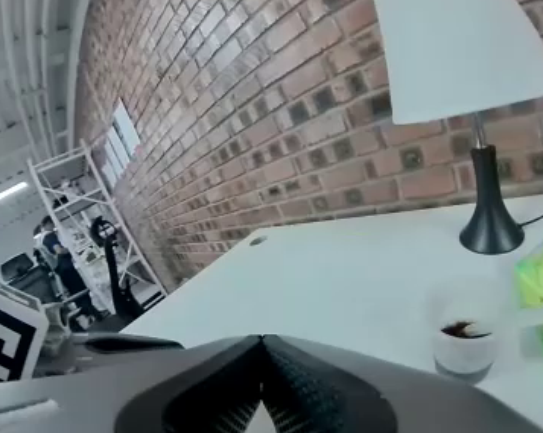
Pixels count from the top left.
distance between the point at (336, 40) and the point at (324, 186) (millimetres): 337
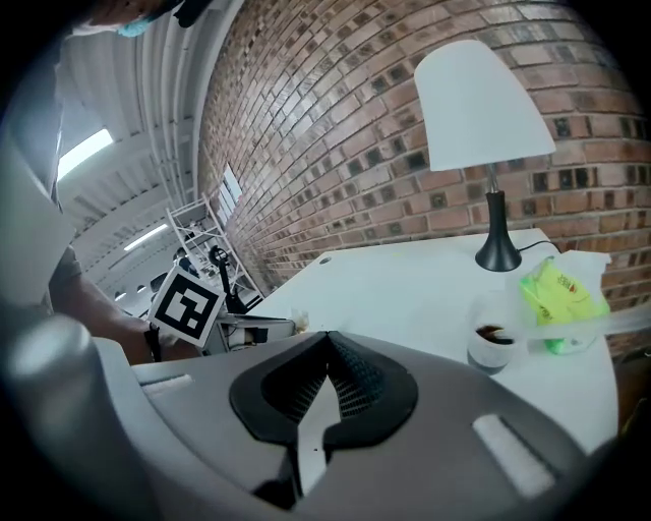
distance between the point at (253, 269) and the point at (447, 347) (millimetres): 2189
